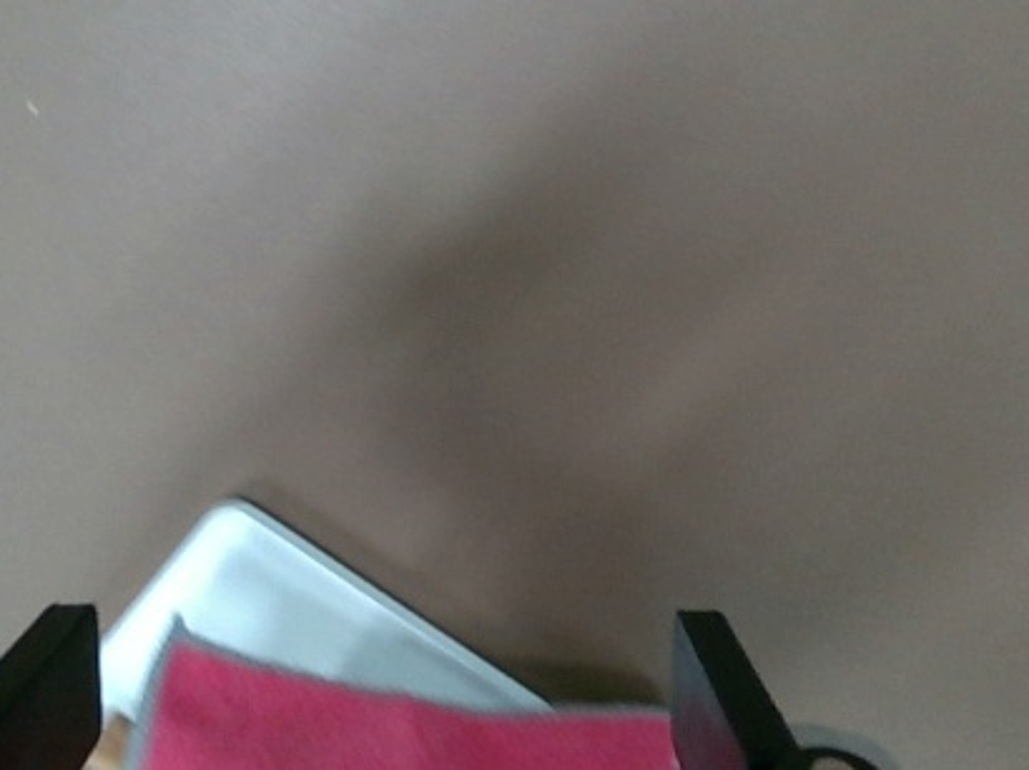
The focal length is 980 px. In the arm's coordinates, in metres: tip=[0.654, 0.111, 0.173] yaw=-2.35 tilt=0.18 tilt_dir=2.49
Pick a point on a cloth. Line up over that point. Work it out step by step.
Cloth: pixel (252, 758)
Where the gripper would land: (409, 296)
Gap right in the image ≈ -0.049 m
Gap up in the image ≈ -0.110 m
Image right, in the arm's axes = (cos(yaw), sin(yaw)) = (cos(-2.35), sin(-2.35)) = (-0.703, -0.711)
Image up, in the arm's axes = (-sin(yaw), cos(yaw)) = (0.711, -0.703)
Move = gap right × image right + gap up × image up = -0.049 × (-0.703, -0.711) + (-0.110) × (0.711, -0.703) = (-0.044, 0.112) m
Target = tip + move = (0.654, 0.111) + (-0.044, 0.112) = (0.610, 0.223) m
Length of the move = √((-0.044)² + 0.112²) = 0.120 m
Lined up already (within 0.02 m)? 0.120 ≥ 0.02, so no
